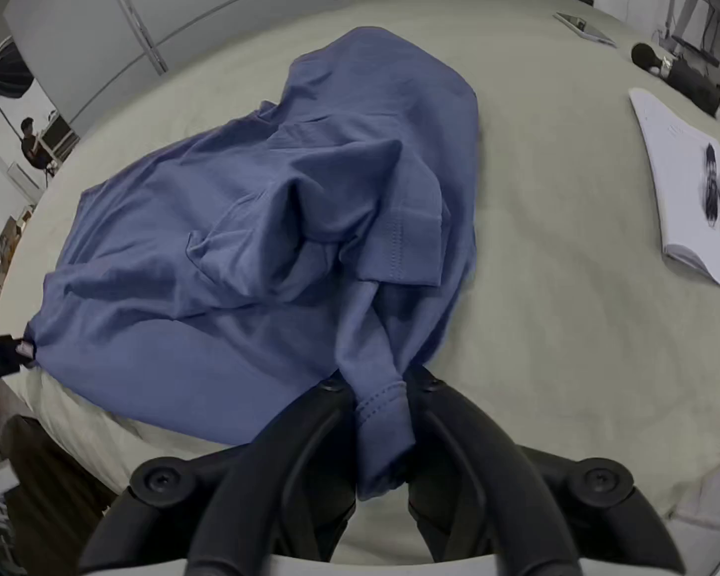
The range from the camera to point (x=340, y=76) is 8.0 inches.
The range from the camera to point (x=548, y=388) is 4.8 inches.
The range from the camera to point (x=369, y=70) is 7.7 inches.
